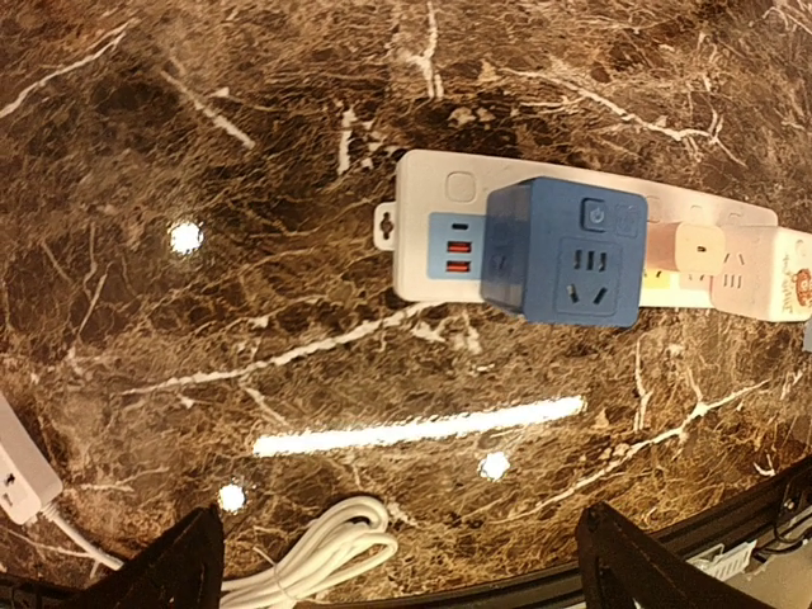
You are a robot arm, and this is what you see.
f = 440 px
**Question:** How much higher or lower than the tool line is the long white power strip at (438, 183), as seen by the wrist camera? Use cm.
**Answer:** Up 5.7 cm

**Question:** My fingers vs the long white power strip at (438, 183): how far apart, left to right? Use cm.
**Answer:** Right 1.9 cm

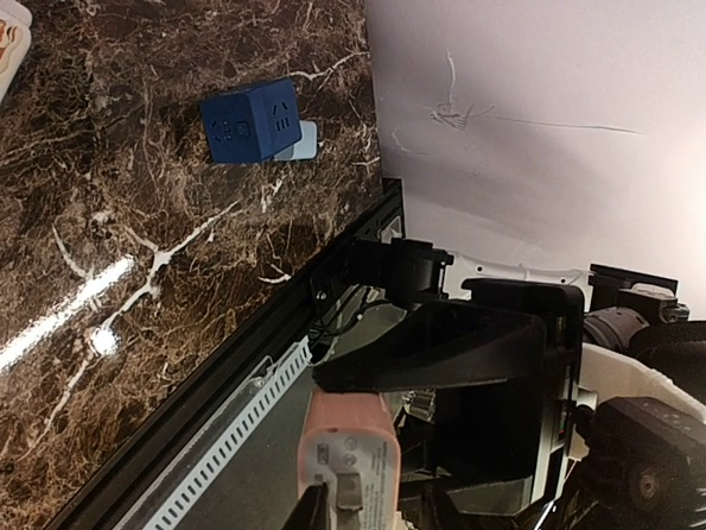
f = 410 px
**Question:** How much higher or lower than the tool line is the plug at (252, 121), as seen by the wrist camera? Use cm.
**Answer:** Up 8.6 cm

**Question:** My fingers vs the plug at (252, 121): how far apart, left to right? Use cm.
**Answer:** Left 9.4 cm

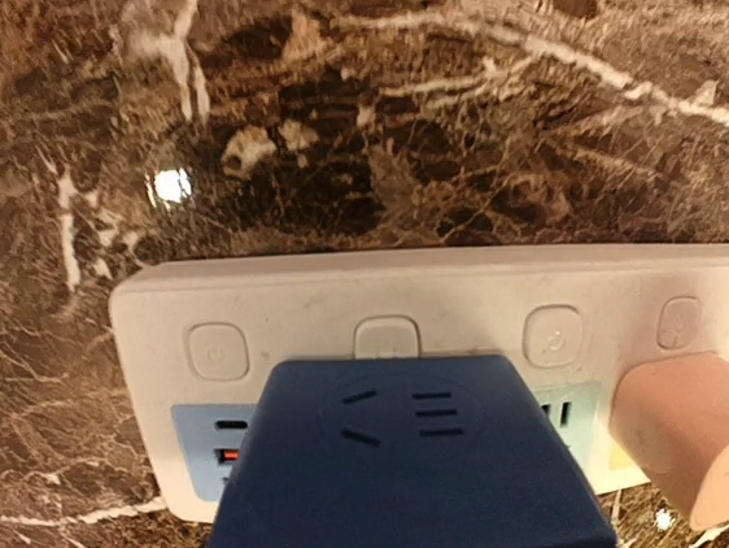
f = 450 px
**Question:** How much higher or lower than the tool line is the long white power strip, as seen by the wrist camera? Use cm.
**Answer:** Up 3.7 cm

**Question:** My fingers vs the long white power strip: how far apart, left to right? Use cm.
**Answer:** Right 4.3 cm

